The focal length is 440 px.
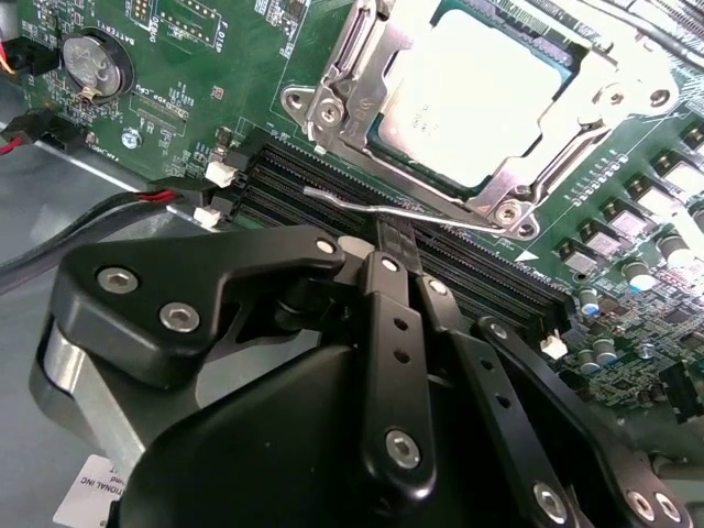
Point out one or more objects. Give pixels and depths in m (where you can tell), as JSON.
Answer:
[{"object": "coin battery", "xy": [90, 62], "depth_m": 0.144}, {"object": "cpu cover", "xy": [598, 92], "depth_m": 0.120}, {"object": "thin wire locking lever", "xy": [424, 216]}]

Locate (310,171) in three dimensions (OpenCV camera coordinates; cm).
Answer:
(-1.4, -3.3, 15.7)

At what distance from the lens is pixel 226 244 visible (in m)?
0.096

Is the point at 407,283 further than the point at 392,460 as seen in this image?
Yes

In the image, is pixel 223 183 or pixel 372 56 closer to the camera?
pixel 372 56

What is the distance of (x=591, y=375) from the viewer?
0.203 meters

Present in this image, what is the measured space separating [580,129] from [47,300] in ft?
0.554

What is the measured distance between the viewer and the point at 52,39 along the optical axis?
0.149 m

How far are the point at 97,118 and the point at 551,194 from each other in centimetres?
17.0

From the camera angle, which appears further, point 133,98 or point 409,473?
point 133,98

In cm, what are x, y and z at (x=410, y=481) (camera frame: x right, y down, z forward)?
(0.8, 3.1, 6.1)

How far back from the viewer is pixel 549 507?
64 mm

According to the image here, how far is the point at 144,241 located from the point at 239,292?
2.2cm

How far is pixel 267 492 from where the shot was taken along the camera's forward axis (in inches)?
2.28

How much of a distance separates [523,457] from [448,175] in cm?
9.4

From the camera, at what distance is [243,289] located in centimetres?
9.5

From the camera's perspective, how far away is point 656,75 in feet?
0.390

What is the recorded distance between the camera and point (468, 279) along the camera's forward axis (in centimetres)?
17.8
